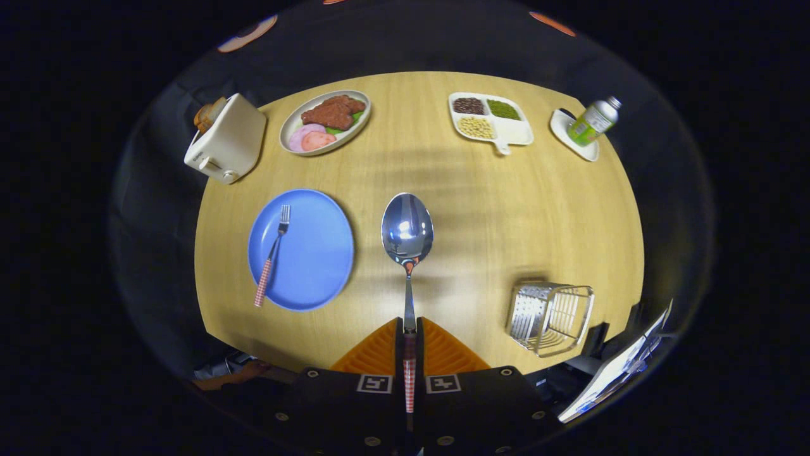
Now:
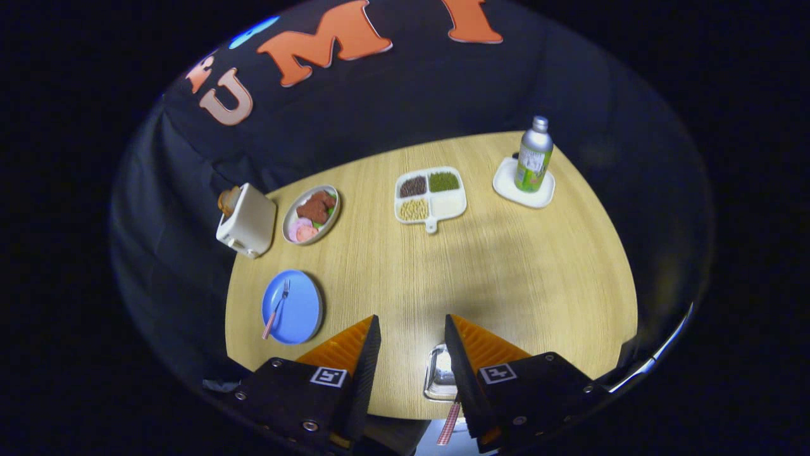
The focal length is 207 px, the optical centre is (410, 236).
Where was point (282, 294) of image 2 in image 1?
[278, 229]
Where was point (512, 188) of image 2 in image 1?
[566, 137]
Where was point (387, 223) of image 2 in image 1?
[442, 136]
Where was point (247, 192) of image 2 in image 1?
[235, 102]
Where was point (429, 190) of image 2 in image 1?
[490, 113]
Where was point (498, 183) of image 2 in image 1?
[555, 128]
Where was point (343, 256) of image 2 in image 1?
[379, 169]
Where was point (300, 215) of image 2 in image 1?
[307, 122]
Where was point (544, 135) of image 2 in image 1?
[615, 110]
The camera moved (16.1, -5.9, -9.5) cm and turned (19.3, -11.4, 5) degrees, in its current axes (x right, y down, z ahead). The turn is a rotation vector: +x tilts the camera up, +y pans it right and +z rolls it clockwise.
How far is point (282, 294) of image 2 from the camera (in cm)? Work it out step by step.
Same point in image 1: (278, 229)
Lens distortion: too large to triangulate
Estimated depth ~ 42.4 cm
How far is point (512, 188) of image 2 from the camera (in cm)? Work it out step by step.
Same point in image 1: (566, 137)
Lens distortion: too large to triangulate
Estimated depth ~ 39.2 cm
